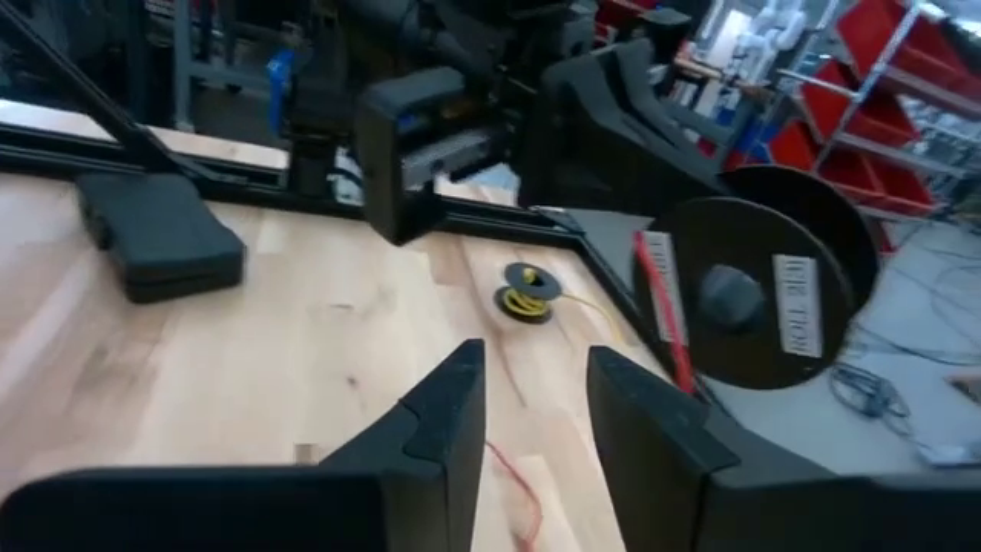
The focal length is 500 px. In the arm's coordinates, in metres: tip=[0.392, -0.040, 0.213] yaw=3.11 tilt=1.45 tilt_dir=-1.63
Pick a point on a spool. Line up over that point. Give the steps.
Spool: at (767, 299)
Spot straight below the gripper: below the image
Gap right in the image ≈ 0.070 m
Gap up in the image ≈ 0.039 m
Image right, in the arm's axes = (cos(yaw), sin(yaw)) = (cos(3.11), sin(3.11)) = (-1.000, 0.032)
Image up, in the arm's axes = (-sin(yaw), cos(yaw)) = (-0.032, -1.000)
Move = gap right × image right + gap up × image up = 0.070 × (-1.000, 0.032) + 0.039 × (-0.032, -1.000) = (-0.071, -0.037) m
Goal = tip + move = (0.392, -0.040) + (-0.071, -0.037) = (0.321, -0.077) m
Length of the move = √((-0.071)² + (-0.037)²) = 0.080 m
Lined up to begin with (within 0.02 m)? 0.080 ≥ 0.02, so no
